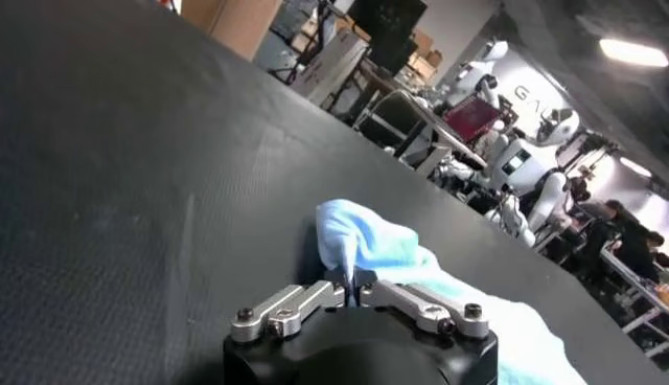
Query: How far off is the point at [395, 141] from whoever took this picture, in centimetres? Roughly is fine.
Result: 410
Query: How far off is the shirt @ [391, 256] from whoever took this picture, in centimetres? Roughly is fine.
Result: 26
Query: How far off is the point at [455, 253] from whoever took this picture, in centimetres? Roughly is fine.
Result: 45
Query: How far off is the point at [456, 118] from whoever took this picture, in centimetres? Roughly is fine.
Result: 193
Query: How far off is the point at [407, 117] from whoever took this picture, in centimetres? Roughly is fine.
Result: 392
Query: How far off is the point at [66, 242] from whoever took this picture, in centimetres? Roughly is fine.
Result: 15
